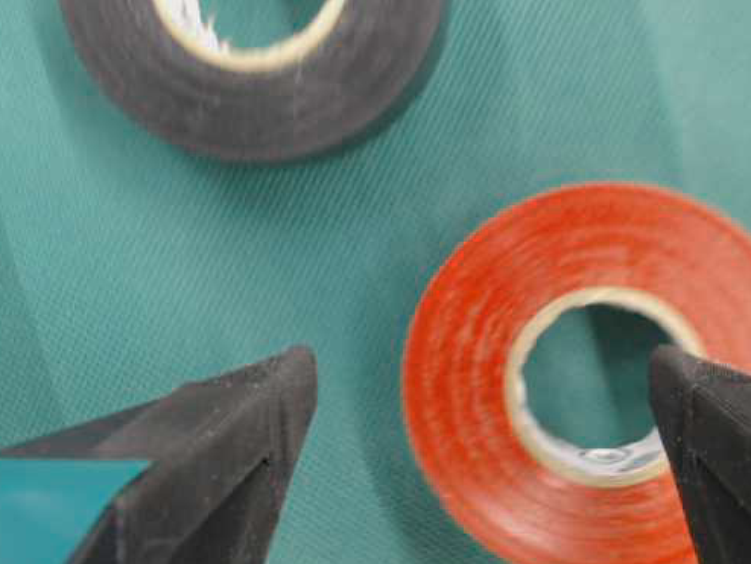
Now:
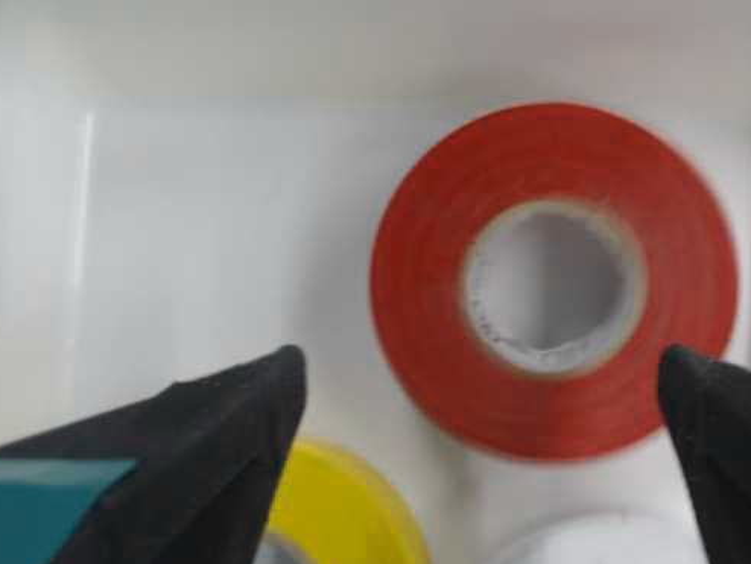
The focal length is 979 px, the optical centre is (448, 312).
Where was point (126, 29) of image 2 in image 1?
out of view
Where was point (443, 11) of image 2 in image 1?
out of view
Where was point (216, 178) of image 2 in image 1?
out of view
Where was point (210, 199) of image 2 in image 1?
out of view
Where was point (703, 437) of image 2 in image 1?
on the gripper
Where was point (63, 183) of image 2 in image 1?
out of view
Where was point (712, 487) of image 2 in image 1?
on the gripper
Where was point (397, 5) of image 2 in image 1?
out of view
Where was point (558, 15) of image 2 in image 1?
out of view
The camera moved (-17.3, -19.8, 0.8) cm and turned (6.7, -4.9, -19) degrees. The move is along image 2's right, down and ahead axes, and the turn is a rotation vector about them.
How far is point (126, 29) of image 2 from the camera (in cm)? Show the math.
In image 1: out of view, so can't triangulate
Estimated depth ≈ 22.3 cm
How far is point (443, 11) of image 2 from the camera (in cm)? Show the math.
In image 1: out of view, so can't triangulate
Estimated depth ≈ 20.4 cm
